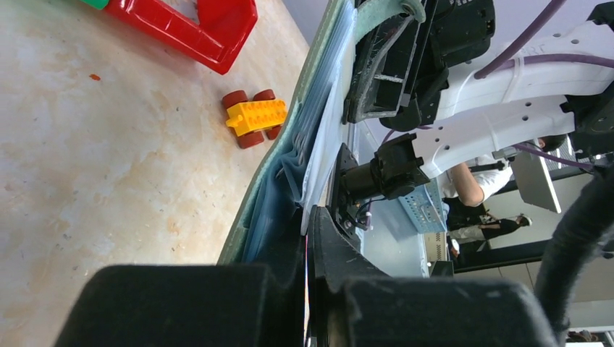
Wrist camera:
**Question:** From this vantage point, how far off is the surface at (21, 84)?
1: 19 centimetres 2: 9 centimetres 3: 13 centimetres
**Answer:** 1

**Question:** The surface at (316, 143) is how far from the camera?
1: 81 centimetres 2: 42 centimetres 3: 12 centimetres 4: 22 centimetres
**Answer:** 3

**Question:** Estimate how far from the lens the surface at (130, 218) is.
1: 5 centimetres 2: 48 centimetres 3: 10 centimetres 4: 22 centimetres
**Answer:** 4

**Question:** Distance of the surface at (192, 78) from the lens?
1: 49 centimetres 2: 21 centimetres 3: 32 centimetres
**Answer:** 3

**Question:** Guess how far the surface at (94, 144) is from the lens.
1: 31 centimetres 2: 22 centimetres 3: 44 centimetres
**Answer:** 2

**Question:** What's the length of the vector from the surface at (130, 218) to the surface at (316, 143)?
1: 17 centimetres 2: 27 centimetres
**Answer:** 1

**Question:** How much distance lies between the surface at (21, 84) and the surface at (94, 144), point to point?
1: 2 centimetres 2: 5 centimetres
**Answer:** 2

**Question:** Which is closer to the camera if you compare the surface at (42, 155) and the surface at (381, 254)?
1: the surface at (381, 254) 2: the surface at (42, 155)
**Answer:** 2

